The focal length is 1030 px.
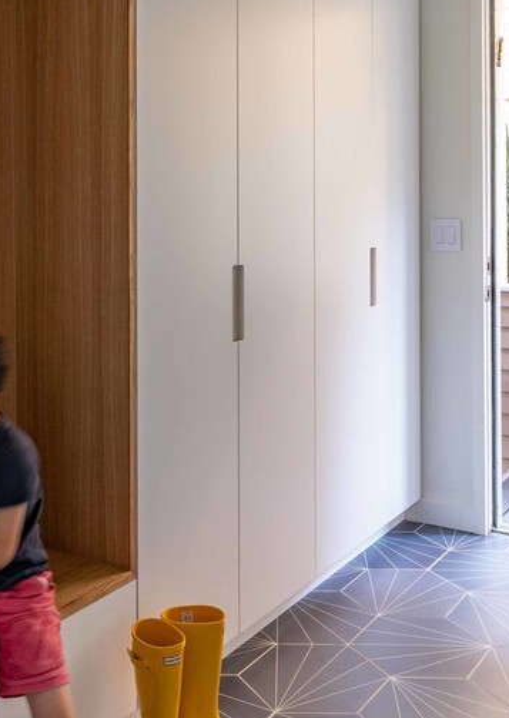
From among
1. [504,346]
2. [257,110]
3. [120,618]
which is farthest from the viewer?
[504,346]

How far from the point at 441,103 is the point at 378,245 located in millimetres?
717

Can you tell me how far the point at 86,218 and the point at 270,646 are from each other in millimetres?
1418

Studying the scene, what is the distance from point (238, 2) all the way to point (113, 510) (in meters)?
1.42

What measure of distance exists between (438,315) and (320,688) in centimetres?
178

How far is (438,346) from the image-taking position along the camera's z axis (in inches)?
164

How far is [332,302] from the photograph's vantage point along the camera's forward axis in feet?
11.3

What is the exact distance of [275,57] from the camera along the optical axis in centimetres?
301

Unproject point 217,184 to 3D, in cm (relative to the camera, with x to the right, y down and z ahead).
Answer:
(-10, -47, 274)

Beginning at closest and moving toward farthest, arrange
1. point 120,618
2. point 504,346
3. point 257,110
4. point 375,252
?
point 120,618 < point 257,110 < point 375,252 < point 504,346

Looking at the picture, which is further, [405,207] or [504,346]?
[504,346]

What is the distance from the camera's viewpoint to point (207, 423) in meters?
2.77

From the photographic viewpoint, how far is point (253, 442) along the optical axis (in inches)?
118

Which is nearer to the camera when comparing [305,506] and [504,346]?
[305,506]

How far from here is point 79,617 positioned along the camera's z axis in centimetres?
232

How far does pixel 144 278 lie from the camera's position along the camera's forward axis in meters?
2.48

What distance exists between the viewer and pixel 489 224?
4.09m

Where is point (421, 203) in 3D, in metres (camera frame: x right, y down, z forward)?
(0.67, -0.63, 4.15)

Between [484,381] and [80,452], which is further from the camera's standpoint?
[484,381]

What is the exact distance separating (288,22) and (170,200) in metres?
0.87

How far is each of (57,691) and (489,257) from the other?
2604 millimetres

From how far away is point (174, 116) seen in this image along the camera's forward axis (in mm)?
2545

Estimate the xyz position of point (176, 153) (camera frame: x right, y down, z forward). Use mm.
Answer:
(-197, -518, 2559)
